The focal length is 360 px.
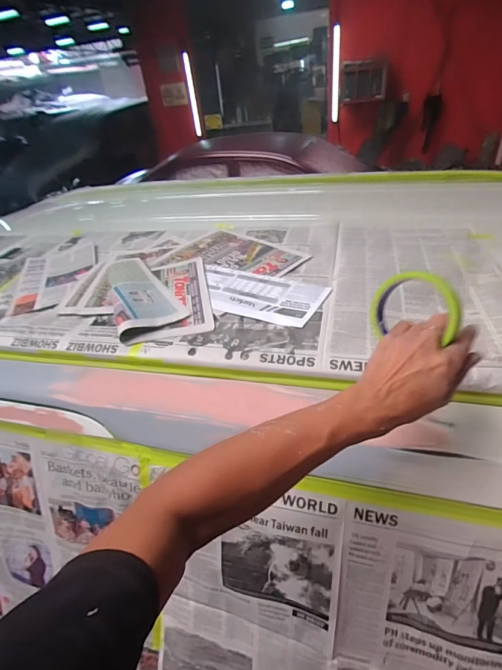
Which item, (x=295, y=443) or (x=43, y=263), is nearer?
(x=295, y=443)

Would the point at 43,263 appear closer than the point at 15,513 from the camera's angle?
No

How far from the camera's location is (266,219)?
1.069 meters

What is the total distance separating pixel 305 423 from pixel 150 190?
4.742ft

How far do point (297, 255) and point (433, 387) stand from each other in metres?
0.558

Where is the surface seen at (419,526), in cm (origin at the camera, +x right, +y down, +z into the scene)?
(23.1, 26.2, 49.5)

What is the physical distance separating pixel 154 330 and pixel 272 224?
0.537m

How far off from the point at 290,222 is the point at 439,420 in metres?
0.704

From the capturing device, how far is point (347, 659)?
56.4 cm

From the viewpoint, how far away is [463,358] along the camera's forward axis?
0.356m

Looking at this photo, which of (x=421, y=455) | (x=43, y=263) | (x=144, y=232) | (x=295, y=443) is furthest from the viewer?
(x=144, y=232)

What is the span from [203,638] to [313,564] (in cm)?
31.0

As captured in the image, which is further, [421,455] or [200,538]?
[421,455]

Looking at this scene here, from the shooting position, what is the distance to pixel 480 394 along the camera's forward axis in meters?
0.494

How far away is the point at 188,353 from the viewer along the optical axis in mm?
599

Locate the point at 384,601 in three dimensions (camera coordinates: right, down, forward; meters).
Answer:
(0.196, 0.391, 0.531)

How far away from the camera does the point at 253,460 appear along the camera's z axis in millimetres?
327

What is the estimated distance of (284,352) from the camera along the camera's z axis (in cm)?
57.8

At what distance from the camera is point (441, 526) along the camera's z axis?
0.489m

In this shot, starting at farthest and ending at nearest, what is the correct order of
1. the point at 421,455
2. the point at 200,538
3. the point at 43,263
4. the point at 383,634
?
the point at 43,263, the point at 383,634, the point at 421,455, the point at 200,538

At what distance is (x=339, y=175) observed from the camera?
1.442 metres

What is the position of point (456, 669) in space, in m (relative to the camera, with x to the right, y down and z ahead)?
(0.295, 0.480, 0.520)

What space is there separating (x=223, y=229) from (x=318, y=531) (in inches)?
30.81
